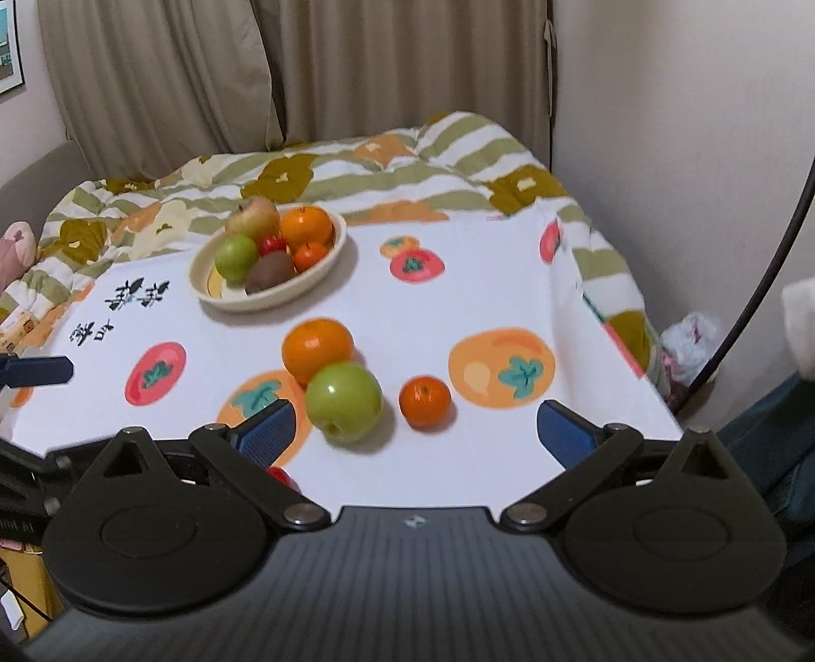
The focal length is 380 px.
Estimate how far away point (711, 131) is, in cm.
50.0
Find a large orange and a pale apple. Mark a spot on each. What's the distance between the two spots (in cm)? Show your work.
Large orange: at (318, 343), depth ~ 27.8 cm
Pale apple: at (344, 396), depth ~ 23.8 cm
Offset in the image plane ~ 4.1 cm
Depth offset = 27.8 - 23.8 = 4.0 cm
Total distance = sqrt(offset in the image plane**2 + depth offset**2) = sqrt(4.1**2 + 4.0**2) = 5.7 cm
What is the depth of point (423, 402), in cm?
25.5
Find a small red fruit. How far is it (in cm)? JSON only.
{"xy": [270, 244], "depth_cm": 40.8}
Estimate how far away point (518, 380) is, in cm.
29.0
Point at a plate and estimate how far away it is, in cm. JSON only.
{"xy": [205, 281], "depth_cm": 40.9}
